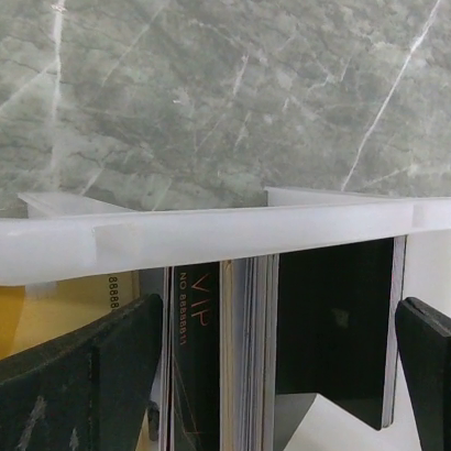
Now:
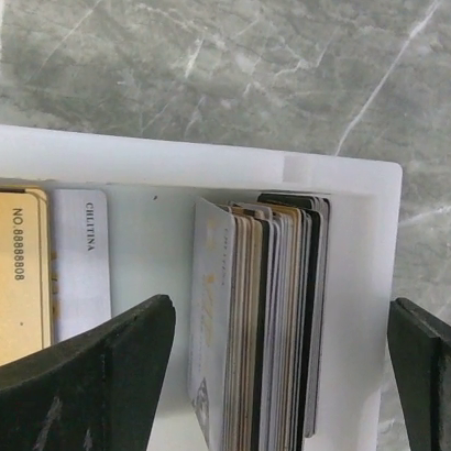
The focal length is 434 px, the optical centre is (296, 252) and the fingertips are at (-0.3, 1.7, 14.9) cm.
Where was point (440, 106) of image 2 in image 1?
[432, 114]
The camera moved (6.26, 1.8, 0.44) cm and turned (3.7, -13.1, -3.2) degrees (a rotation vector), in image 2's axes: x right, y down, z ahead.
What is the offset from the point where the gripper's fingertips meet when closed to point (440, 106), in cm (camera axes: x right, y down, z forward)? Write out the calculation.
Same point in image 1: (432, 114)
Lens distortion: small
With the camera's turn undone = (432, 114) rotated by (-3.7, 13.1, 3.2) degrees = (555, 143)
Disparity in x = 555 - 440 = 115 px
Pixels from centre = 555 - 296 = 259 px
Depth = (focal length * move right - pixels from centre * move ahead) / disparity = (434 * 6.26 - 259 * 0.44) / 115 = (2716.84 - 113.96) / 115 = 2602.88 / 115 = 22.6 cm
Right of the camera = (x - centre x) * depth / focal length = (440 - 296) * 22.6 / 434 = 7.5 cm
Down from the camera = (y - centre y) * depth / focal length = (106 - 252) * 22.6 / 434 = -7.6 cm
From the fingertips = (right, down, depth) - fingertips = (7.5, -7.6, 22.6) - (-0.3, 1.7, 14.9) = (7.8, -9.3, 7.7) cm
Between the fingers? no
